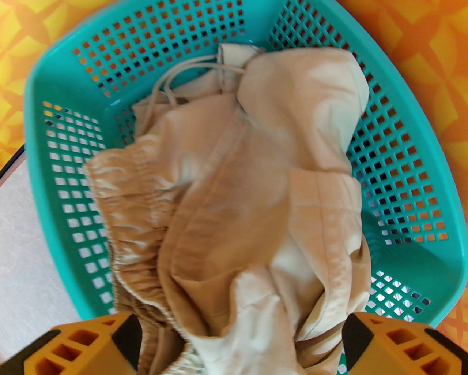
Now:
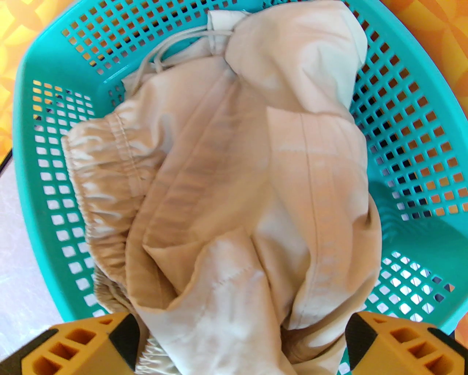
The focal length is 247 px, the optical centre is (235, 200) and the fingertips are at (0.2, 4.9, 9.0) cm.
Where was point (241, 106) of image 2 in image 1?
[252, 147]
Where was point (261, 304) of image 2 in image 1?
[278, 323]
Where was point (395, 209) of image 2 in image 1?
[380, 235]
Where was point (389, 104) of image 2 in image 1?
[381, 148]
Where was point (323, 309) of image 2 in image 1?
[328, 327]
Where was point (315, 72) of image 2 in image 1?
[324, 127]
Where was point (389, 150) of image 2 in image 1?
[378, 186]
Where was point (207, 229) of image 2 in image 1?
[224, 259]
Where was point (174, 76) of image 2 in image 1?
[190, 113]
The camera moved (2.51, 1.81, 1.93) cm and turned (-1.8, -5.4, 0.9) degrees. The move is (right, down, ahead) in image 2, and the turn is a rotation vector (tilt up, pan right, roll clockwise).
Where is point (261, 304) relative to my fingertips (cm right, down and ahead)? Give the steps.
Match in image 1: (278, 323)
Lens distortion: too large to triangulate
Estimated depth ≈ 8.9 cm
Right of the camera ≈ 1.0 cm
Down from the camera ≈ 4.1 cm
From the fingertips = (right, down, depth) - fingertips = (1.0, 4.1, 8.9) - (0.2, 4.9, 9.0) = (0.8, -0.8, -0.1) cm
Is that point where the fingertips would close? yes
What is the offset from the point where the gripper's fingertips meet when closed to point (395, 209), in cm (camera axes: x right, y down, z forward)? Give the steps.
Match in image 1: (380, 235)
Lens distortion: too large to triangulate
Estimated depth ≈ 18.1 cm
Right of the camera ≈ 14.0 cm
Down from the camera ≈ 0.8 cm
From the fingertips = (right, down, depth) - fingertips = (14.0, 0.8, 18.1) - (0.2, 4.9, 9.0) = (13.8, -4.1, 9.1) cm
Is that point where the fingertips would close? no
